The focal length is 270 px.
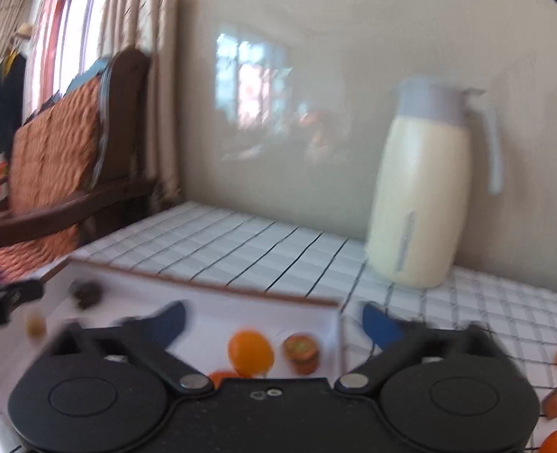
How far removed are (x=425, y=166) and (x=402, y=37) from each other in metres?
0.257

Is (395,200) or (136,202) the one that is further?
(136,202)

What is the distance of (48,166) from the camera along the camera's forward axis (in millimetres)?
638

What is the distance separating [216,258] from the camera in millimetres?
392

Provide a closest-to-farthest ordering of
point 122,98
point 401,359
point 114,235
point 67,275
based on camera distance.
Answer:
point 401,359
point 67,275
point 114,235
point 122,98

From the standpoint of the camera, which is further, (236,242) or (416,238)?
(236,242)

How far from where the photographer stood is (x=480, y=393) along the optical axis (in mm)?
41

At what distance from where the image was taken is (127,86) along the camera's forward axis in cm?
50.2

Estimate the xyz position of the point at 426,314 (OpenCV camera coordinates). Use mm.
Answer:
(179, 103, 280)

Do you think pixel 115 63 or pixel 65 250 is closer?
pixel 115 63

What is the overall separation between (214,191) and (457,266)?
0.540 m

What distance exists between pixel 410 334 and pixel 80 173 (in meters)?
0.678

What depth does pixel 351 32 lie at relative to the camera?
1.241ft

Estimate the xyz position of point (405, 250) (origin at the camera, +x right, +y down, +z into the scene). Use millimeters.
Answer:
(158, 28, 312)

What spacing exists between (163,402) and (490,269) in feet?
1.726

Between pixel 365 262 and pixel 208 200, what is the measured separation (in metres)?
0.407

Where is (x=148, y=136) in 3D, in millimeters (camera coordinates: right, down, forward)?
(-317, -225, 591)

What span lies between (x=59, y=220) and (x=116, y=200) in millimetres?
142

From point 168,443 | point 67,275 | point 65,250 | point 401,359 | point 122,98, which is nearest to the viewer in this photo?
point 168,443

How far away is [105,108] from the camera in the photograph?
1.560 ft

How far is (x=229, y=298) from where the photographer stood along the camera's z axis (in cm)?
25.1

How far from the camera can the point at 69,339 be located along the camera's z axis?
6.3 cm

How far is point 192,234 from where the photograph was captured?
1.524 ft
